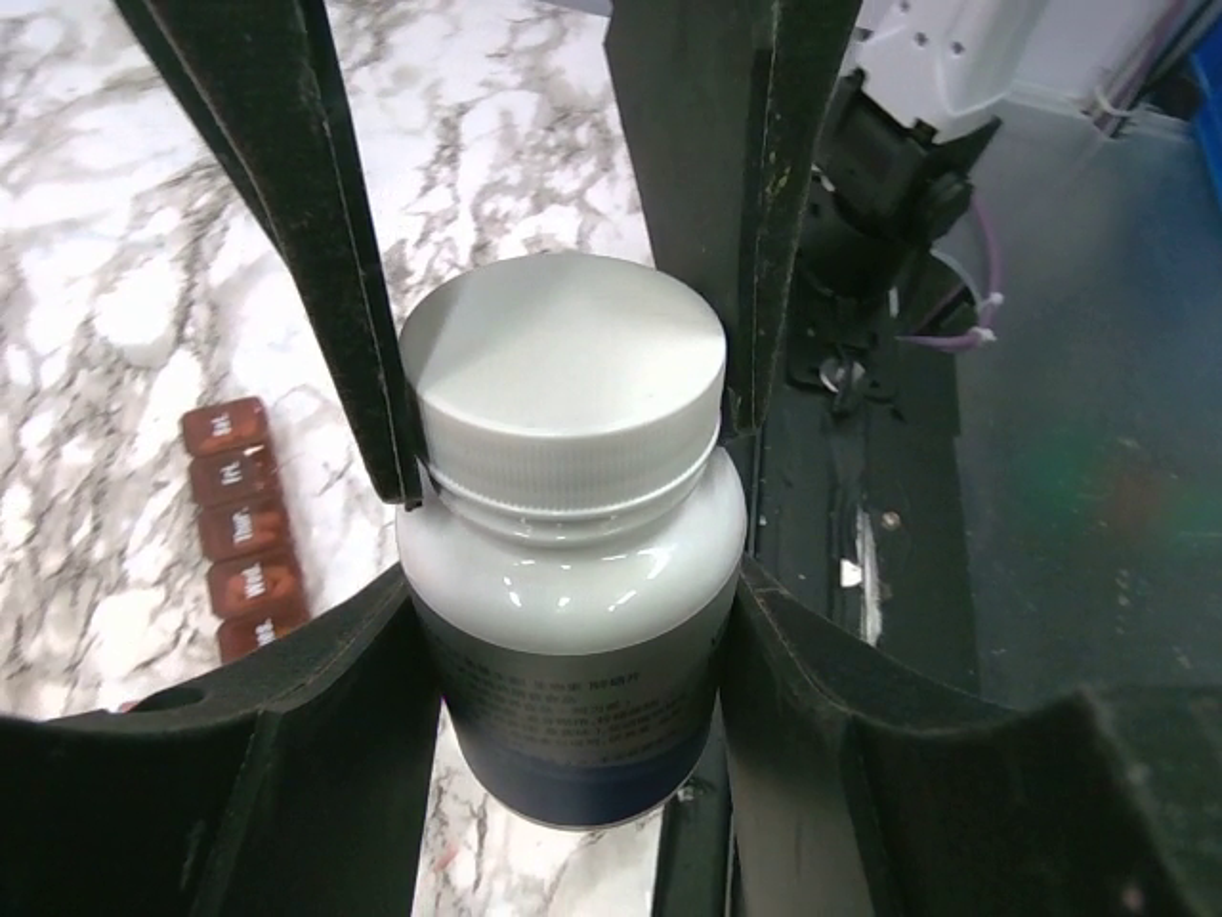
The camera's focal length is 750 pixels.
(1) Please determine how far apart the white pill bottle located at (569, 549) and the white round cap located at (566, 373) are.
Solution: ~2.0 cm
